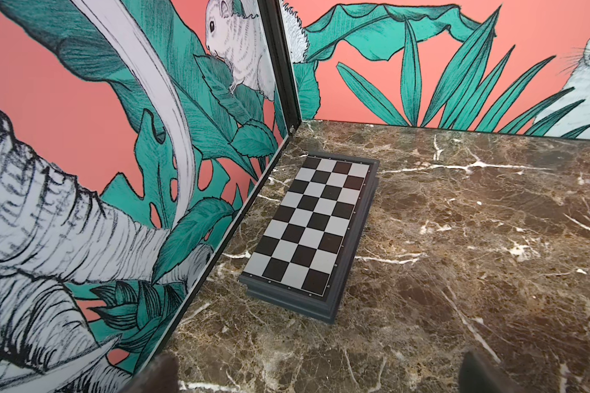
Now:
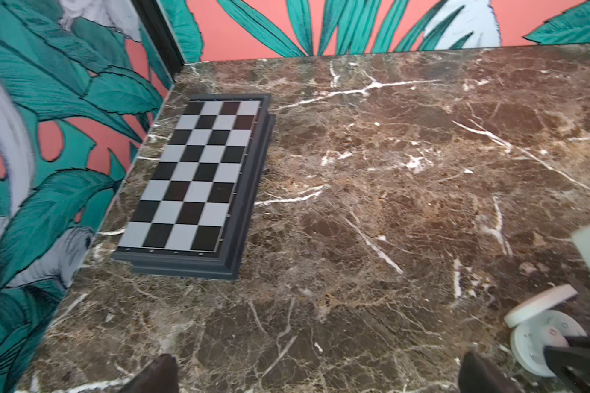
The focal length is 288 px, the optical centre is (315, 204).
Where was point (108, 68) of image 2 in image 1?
[249, 121]
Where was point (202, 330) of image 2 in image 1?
[300, 363]
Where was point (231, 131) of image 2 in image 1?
[342, 188]
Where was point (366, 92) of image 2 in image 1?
[469, 170]
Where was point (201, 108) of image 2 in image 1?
[317, 164]
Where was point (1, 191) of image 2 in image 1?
[171, 209]
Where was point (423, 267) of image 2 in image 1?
[524, 363]
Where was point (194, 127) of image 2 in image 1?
[311, 180]
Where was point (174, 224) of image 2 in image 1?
[289, 263]
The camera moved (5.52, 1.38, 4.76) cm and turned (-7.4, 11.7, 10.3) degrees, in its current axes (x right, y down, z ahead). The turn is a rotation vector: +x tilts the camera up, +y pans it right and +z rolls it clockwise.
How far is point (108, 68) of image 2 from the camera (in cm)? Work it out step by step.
Same point in image 1: (249, 121)
Lens distortion: small, but non-square pixels can throw off triangulation
Estimated depth ≈ 44.0 cm
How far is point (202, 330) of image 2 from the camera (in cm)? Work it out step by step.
Same point in image 1: (300, 363)
Lens distortion: small, but non-square pixels can throw off triangulation
Estimated depth ≈ 28.8 cm
